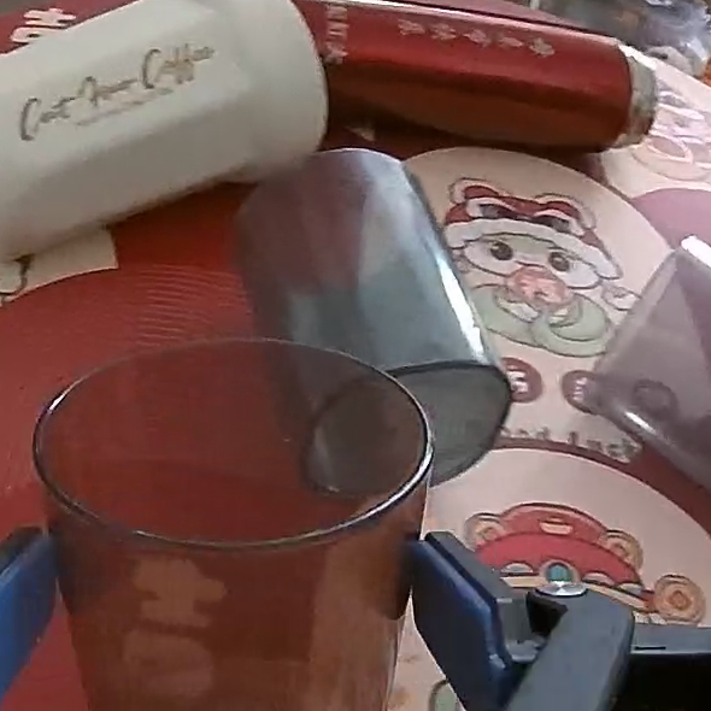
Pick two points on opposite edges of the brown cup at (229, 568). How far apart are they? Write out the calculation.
Real span: about 5.1 cm
Opposite edges: (59, 568), (405, 568)
Apparent span = 405 - 59 = 346 px
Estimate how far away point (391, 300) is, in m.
0.242
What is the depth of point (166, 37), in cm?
30.8
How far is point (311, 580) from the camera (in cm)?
11.8
